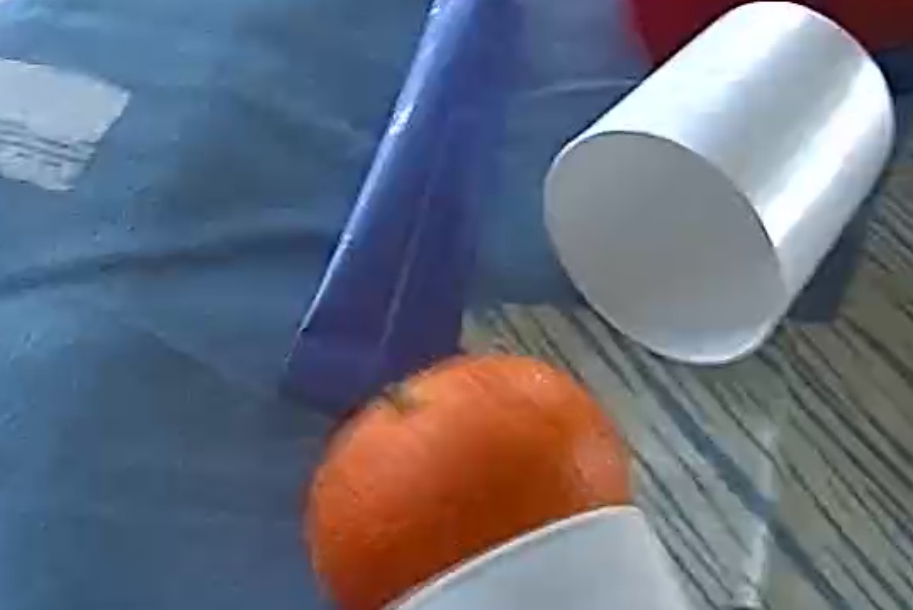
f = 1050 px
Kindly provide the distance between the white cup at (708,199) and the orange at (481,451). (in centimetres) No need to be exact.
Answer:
6 cm.
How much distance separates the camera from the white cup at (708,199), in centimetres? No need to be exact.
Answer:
15 cm.
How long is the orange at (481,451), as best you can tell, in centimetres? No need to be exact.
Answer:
4 cm.
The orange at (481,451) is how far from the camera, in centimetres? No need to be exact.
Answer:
11 cm.
